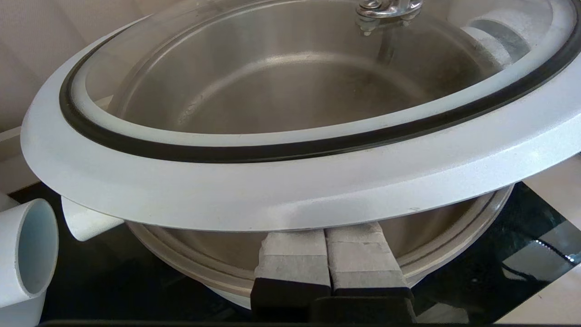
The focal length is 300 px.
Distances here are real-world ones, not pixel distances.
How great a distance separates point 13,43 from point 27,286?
11.31 inches

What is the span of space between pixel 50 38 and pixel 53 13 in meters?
0.03

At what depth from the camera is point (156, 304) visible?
261 millimetres

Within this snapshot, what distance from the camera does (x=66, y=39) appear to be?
353 millimetres

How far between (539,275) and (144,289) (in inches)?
14.25

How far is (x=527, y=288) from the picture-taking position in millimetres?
260

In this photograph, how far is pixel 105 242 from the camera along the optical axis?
29.6cm

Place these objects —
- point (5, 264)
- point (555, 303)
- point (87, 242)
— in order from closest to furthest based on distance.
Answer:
point (5, 264) → point (555, 303) → point (87, 242)

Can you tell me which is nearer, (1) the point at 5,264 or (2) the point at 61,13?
(1) the point at 5,264

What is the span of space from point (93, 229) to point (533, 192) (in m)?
0.41

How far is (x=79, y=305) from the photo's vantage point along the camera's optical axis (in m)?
0.26

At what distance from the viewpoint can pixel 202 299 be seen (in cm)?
26.2

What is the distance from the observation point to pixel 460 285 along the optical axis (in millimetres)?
263

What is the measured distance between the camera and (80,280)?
27.6 cm

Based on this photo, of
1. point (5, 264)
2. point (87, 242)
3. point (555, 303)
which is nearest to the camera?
point (5, 264)

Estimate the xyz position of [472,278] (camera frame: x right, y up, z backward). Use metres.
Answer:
(0.166, -0.105, -0.266)

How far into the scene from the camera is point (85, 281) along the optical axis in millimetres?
275

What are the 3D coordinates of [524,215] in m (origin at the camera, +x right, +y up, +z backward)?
(0.238, -0.053, -0.298)

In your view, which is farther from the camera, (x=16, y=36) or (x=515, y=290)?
(x=16, y=36)

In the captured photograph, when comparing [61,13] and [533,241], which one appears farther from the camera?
[61,13]

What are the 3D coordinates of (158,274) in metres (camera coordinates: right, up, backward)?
(-0.124, -0.104, -0.276)

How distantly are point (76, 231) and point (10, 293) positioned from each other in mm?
51
